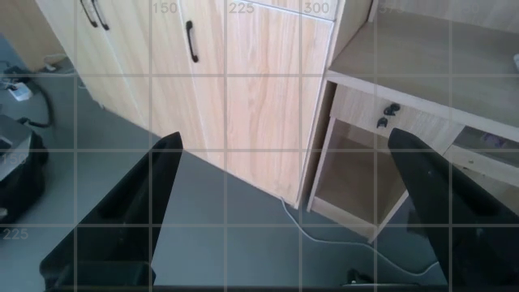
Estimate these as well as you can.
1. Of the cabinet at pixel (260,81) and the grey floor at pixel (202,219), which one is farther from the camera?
the grey floor
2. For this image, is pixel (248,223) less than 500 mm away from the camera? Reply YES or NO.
NO
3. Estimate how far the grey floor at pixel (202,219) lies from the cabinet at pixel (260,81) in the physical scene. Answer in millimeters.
around 619 mm
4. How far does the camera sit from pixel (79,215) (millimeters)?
around 1084 mm
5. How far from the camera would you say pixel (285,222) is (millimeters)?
around 1054 mm
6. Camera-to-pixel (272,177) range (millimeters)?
around 986 mm
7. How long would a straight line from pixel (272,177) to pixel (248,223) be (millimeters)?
around 220 mm
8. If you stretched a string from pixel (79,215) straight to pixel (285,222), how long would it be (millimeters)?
around 843 mm
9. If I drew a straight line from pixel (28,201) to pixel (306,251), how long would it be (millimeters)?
around 1140 mm
